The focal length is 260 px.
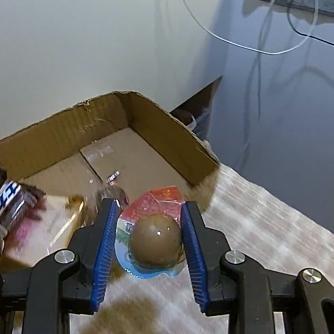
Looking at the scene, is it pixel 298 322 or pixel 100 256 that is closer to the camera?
pixel 298 322

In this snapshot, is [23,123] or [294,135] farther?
[294,135]

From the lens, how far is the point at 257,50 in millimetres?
584

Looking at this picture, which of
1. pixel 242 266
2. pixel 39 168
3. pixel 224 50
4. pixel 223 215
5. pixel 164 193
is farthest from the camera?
pixel 224 50

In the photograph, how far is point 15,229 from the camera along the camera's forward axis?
0.661ft

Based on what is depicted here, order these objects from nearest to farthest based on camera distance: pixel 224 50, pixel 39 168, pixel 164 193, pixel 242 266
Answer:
pixel 242 266 < pixel 164 193 < pixel 39 168 < pixel 224 50

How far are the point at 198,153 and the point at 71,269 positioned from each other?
7.57 inches

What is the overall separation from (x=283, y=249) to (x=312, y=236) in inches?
1.59

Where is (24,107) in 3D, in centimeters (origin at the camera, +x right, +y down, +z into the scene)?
(-18.6, -7.6, 29.8)

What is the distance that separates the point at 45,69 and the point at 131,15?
16.3cm

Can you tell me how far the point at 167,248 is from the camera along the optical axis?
0.106m

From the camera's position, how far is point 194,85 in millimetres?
611

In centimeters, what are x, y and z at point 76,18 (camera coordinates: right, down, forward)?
(-11.6, -19.2, 28.5)

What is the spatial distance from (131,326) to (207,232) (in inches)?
6.06

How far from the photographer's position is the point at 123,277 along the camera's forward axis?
0.731ft

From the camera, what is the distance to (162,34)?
0.429m

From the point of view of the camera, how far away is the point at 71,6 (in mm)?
267

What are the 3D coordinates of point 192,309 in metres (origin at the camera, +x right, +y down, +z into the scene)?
(0.024, 0.126, 0.205)

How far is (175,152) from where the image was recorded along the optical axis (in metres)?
0.288

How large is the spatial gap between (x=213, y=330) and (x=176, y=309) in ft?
0.125

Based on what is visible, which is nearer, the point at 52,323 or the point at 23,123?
the point at 52,323

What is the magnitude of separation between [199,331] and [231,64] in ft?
2.144

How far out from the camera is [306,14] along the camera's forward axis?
0.440 meters
